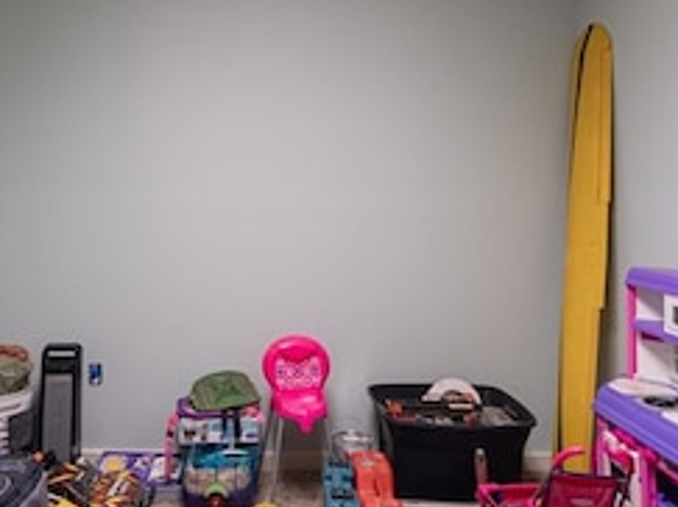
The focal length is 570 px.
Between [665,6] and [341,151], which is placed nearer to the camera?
[665,6]

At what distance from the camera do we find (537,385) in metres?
2.91

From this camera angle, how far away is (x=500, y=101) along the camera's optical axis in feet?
8.92

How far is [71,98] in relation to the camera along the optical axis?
245 centimetres

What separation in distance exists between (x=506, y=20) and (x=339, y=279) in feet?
4.68

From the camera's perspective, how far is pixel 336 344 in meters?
2.78

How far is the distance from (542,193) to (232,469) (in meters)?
1.83

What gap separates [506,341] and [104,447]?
1.94 m

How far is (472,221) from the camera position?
2.78 meters

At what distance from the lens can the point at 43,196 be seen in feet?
8.20

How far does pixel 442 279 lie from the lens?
280 cm

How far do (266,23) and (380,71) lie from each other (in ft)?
1.89

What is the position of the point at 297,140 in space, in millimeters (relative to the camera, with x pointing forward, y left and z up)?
(2628, 226, 548)

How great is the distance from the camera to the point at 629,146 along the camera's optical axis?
7.94 feet

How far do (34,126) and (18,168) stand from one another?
21 centimetres

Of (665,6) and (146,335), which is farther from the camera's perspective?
(146,335)

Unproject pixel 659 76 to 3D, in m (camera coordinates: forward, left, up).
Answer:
(2.20, -1.13, 0.67)

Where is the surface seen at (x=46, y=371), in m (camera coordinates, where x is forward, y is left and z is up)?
(2.47, 1.33, -0.51)

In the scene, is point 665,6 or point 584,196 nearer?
point 665,6

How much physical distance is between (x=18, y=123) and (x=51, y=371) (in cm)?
115

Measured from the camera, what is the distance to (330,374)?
2782mm
